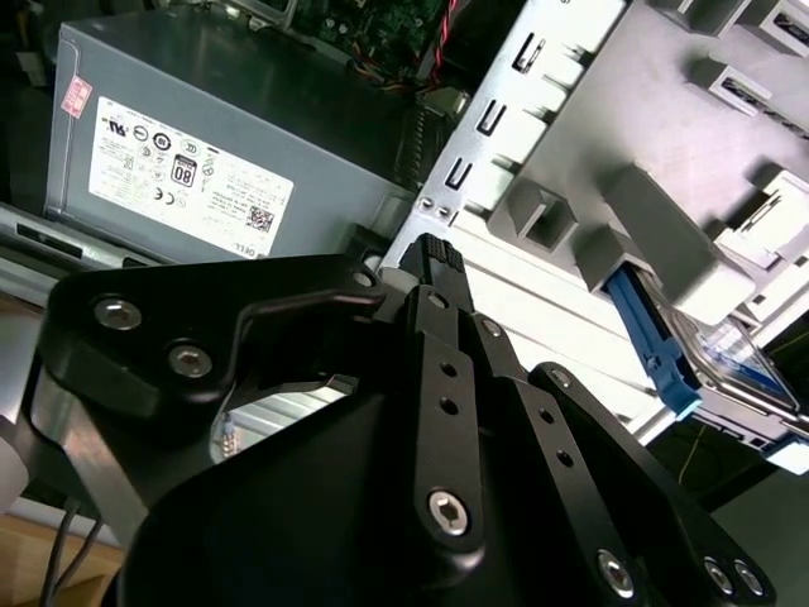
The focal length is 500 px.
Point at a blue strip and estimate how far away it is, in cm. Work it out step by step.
Location: (659, 353)
Edge pixels: (637, 351), (666, 336)
Size in pixels = √((666 - 637)² + (351 - 336)²) = 33 px
True size ≈ 1.8 cm
Distance from the camera = focal length × true size / size in pixels = 500 × 1.8 / 33 = 27.3 cm
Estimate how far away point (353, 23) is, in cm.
28.7
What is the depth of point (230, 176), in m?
0.20
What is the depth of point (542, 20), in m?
0.15
